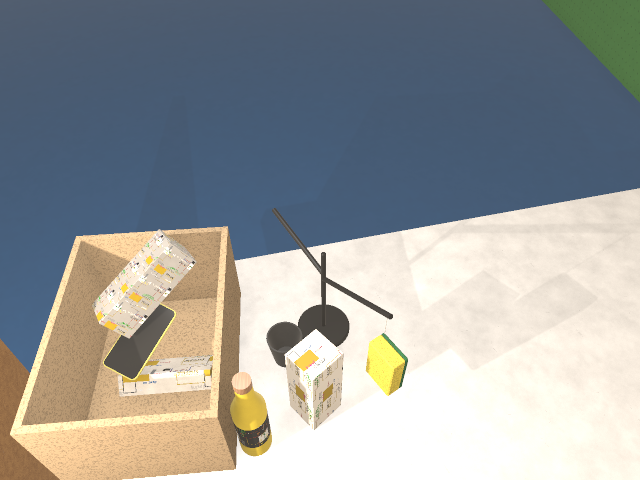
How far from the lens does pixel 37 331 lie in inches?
79.48

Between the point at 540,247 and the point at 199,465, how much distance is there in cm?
93.8

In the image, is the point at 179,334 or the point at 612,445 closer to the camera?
the point at 612,445

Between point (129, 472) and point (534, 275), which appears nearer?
point (129, 472)

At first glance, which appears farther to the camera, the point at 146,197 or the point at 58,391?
the point at 146,197

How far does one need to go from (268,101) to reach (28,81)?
1.62 metres

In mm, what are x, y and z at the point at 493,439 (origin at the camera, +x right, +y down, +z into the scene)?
(324, 373, 951)

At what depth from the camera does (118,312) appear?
0.92 meters

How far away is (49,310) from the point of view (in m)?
2.09

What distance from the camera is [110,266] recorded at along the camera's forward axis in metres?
1.07

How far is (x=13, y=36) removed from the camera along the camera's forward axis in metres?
3.79

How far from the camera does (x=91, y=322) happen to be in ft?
3.38

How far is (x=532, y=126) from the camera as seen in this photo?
2954 millimetres

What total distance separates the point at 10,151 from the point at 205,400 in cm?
248.9

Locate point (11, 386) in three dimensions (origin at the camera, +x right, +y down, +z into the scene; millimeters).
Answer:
(-784, 372, 1293)

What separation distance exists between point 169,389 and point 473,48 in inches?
134.36

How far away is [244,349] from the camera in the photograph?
1085 mm

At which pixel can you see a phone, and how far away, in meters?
[139, 344], 0.961 meters
